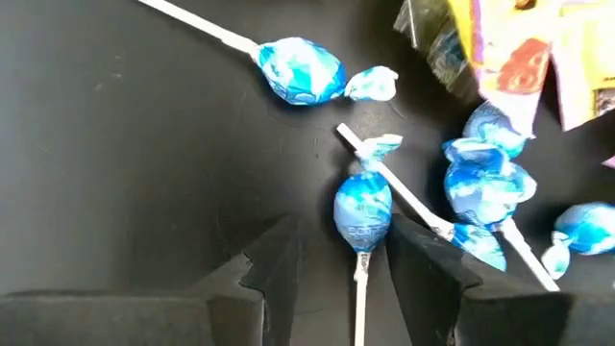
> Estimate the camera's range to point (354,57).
11.0 centimeters
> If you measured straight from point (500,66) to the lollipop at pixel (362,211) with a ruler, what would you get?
5.6 centimeters
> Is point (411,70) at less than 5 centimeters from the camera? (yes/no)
no
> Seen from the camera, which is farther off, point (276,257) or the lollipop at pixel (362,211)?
the lollipop at pixel (362,211)
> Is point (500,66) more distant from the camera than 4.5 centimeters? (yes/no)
yes
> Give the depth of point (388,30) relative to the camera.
11.2 centimeters
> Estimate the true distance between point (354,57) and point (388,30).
1.7 centimeters
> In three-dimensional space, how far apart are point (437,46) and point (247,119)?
6.9 centimeters
